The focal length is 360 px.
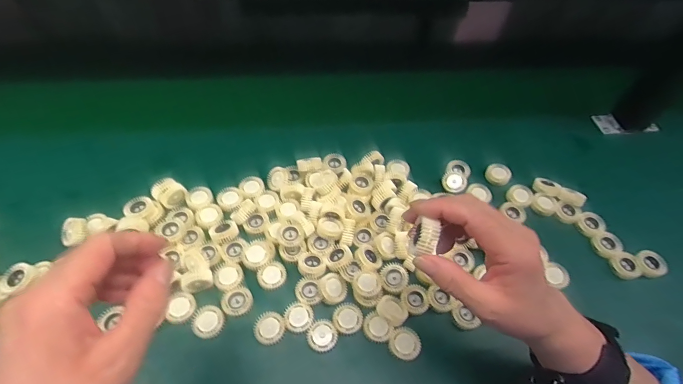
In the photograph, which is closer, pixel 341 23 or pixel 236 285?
pixel 236 285

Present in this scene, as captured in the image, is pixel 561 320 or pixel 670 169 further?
pixel 670 169

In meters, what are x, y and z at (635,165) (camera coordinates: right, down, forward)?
(0.413, -0.038, 0.506)

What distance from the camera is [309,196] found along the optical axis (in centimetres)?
44.7

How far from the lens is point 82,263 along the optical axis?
0.186 m

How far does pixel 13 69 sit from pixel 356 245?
6.800 ft

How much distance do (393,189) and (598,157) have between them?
31.2 cm

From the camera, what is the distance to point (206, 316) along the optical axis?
36.2 centimetres

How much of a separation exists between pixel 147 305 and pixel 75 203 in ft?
1.064

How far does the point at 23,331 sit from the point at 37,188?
358 millimetres

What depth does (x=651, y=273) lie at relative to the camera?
1.356 ft

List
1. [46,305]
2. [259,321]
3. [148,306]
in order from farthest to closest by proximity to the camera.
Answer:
[259,321] > [148,306] > [46,305]

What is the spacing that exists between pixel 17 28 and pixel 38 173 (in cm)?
176.4

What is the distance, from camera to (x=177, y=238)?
0.405 m

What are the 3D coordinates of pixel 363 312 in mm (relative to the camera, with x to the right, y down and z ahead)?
(23, 128, 382)

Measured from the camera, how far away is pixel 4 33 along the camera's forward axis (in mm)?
1594

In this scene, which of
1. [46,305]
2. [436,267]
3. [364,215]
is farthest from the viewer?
[364,215]

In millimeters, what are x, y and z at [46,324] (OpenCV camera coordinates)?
(-135, 61, 165)

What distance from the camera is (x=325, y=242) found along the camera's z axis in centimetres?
43.2

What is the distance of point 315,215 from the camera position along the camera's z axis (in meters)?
0.434

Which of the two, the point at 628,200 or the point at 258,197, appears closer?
the point at 258,197

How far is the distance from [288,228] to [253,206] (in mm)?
54

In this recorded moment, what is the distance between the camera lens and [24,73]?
5.262ft
